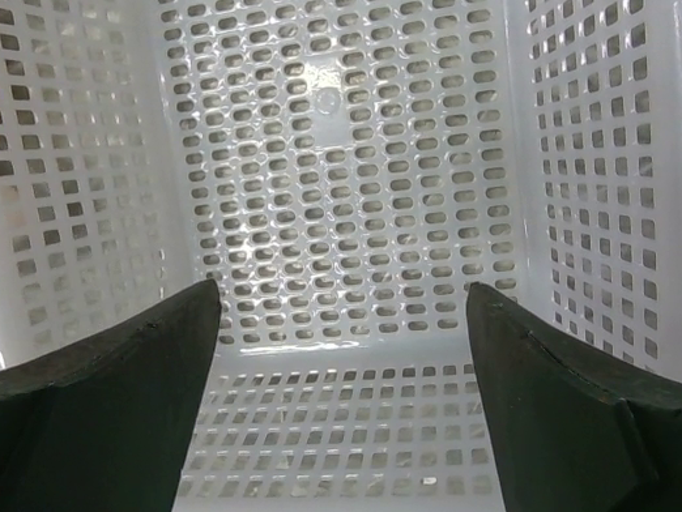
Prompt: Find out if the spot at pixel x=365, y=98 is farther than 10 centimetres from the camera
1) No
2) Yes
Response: 2) Yes

